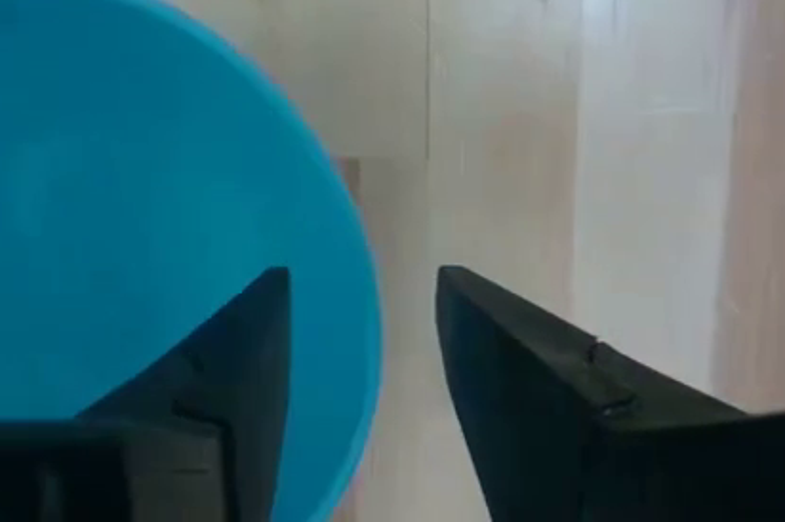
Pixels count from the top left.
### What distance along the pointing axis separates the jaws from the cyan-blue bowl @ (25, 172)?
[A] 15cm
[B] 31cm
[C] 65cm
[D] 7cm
[D] 7cm

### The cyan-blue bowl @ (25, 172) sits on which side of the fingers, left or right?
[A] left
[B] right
[A] left

